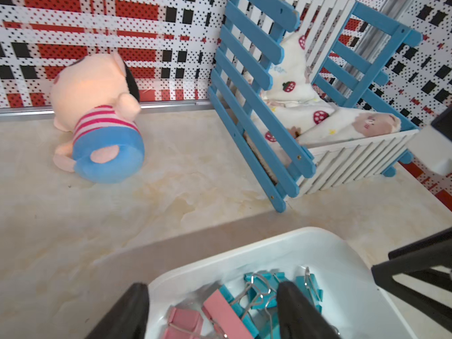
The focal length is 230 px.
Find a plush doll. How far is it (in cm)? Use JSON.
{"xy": [94, 89], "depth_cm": 27.4}
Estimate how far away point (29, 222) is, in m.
0.249
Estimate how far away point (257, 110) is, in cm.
34.9
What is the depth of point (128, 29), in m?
0.375
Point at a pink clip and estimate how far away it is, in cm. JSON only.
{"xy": [217, 309], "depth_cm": 21.1}
